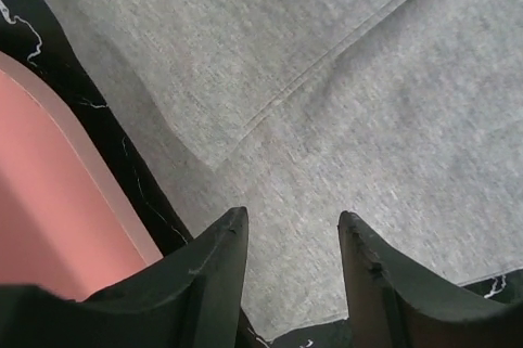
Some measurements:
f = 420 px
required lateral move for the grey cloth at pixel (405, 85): right
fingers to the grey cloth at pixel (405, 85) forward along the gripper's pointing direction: 3 in
